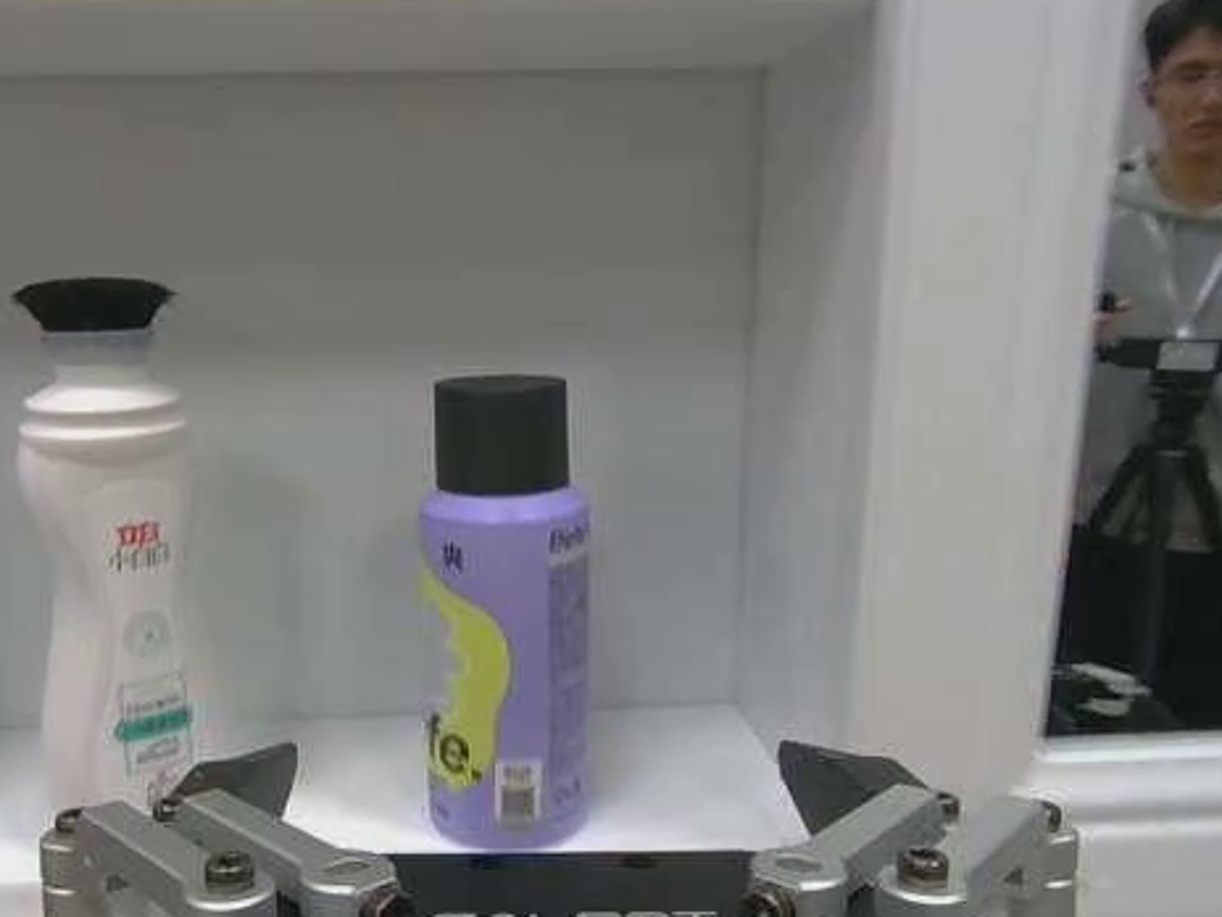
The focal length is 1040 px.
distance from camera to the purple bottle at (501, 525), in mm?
262mm

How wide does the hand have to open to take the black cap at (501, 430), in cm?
3.3cm

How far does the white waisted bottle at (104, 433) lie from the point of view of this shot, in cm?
24.1cm

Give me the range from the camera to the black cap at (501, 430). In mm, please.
263mm

